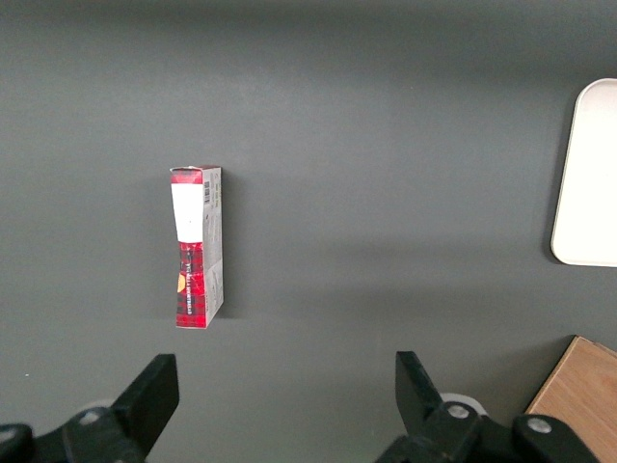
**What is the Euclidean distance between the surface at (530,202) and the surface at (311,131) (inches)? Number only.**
13.2

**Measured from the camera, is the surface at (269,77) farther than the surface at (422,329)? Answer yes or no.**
no

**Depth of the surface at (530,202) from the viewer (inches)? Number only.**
21.4

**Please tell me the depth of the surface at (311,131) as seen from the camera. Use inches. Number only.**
20.5

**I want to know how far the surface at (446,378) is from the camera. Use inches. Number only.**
23.8

